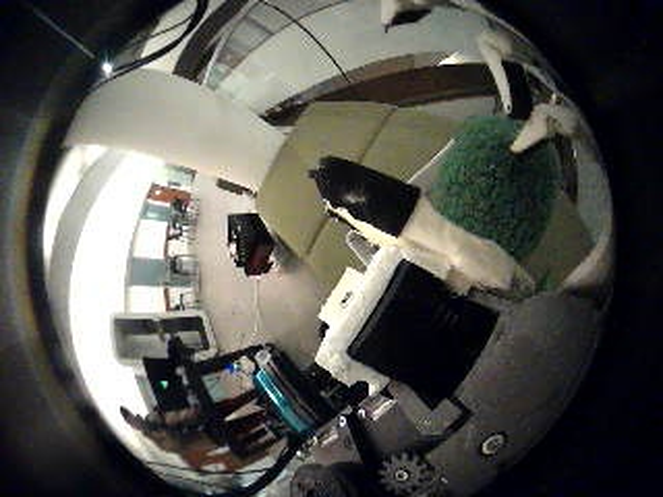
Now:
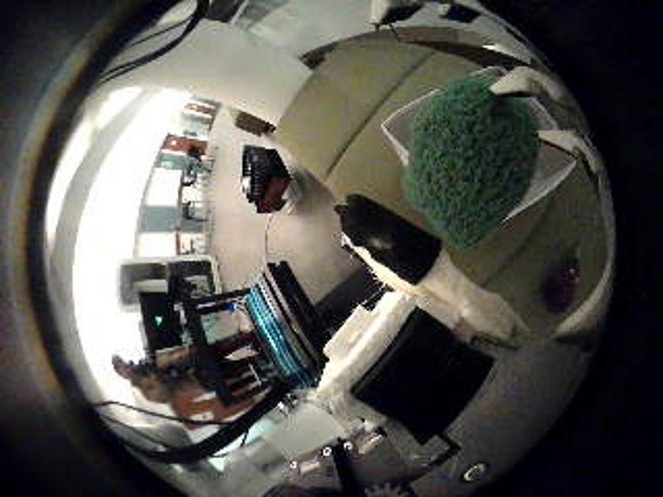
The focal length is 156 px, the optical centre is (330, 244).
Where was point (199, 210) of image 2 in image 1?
[187, 263]
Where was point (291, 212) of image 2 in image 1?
[277, 272]
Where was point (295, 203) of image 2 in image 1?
[281, 264]
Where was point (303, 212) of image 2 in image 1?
[288, 273]
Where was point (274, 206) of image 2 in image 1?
[261, 269]
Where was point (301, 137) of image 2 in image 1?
[280, 214]
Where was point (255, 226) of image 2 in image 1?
[245, 284]
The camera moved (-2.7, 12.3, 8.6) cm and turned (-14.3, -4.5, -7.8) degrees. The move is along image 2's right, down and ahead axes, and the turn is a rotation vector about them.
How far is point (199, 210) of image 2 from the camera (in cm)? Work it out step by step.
In image 1: (187, 263)
Lens distortion: too large to triangulate
Depth ≈ 377.3 cm
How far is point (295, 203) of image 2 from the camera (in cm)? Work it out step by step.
In image 1: (281, 264)
Lens distortion: small
Without the rotation = (281, 264) rotated by (14.3, 4.5, 7.8) degrees = (294, 219)
Disparity in y = 219 − 203 = 16 px
Pixels from centre = 219 − 244 = -25 px
Depth = (focal length × move down − pixels from centre × move ahead) ÷ disparity = (156 × 12.3 − (-25) × 8.6) ÷ 16 = (1918.8 − (-215)) ÷ 16 = 2133.8 ÷ 16 = 133.4 cm
